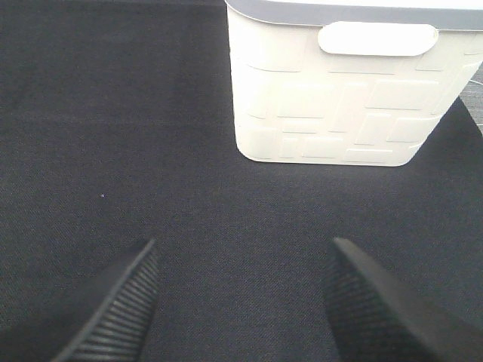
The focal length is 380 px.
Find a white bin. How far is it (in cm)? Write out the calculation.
Location: (331, 105)
Opposite edges: (232, 83), (467, 83)
Size in the image = 467 - 232 = 235 px
Real size ≈ 21.0 cm
Distance = focal length * real size / size in the image = 380 * 21.0 / 235 = 34.0 cm
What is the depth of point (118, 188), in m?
0.418
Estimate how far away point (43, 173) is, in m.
0.427
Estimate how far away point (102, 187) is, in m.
0.418
